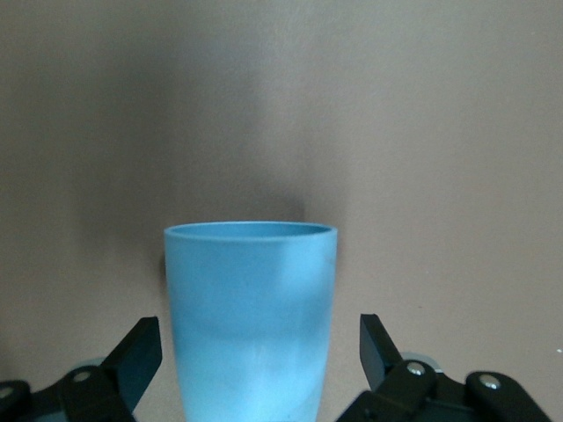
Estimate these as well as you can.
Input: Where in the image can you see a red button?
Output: Can't see any red button
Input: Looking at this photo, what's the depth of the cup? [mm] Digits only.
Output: 144
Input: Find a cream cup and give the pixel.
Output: Cream cup not found
